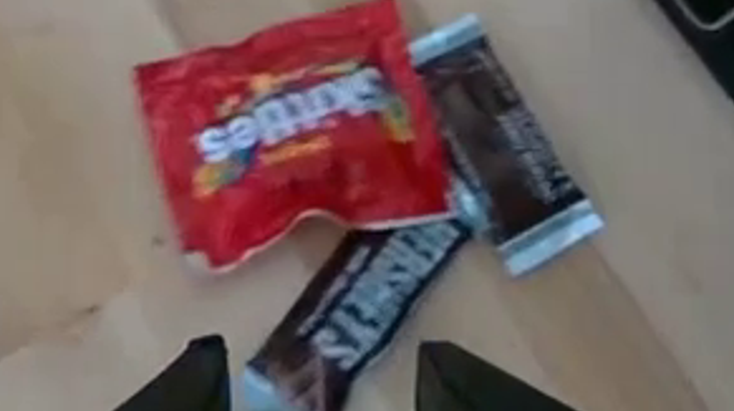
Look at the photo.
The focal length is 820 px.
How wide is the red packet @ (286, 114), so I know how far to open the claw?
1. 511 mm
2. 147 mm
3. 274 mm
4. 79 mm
4.
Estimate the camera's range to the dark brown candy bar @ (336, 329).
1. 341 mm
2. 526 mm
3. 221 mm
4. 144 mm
3.
